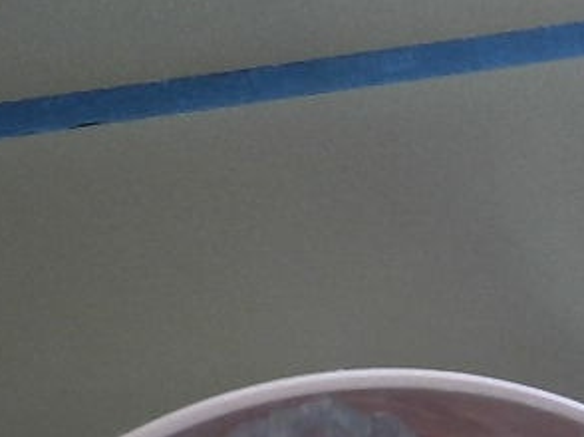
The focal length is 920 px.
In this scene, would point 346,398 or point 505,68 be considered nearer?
point 346,398

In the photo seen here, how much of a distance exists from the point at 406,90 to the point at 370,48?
0.016 metres

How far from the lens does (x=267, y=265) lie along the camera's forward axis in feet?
0.869

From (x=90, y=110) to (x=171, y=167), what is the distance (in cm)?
2.8

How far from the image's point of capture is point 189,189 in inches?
10.46

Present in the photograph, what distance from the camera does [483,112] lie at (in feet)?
0.888

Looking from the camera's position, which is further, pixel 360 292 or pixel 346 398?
pixel 360 292

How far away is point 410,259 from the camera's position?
26.7cm

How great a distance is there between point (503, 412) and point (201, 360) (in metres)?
0.104

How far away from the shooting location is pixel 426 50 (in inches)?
10.68

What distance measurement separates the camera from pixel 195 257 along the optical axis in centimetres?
26.4

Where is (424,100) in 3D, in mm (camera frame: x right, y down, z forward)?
(39, -34, 270)

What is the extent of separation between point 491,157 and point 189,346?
104 mm

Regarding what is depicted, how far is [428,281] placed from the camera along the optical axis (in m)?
0.266

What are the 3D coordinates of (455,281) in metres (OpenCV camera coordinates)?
(0.048, 0.018, 0.267)

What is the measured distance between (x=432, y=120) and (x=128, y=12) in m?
0.093

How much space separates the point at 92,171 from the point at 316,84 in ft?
0.227

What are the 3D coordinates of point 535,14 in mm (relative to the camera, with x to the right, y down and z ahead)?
(72, -60, 273)

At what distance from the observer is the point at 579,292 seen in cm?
26.8

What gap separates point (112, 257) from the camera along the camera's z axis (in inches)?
10.37
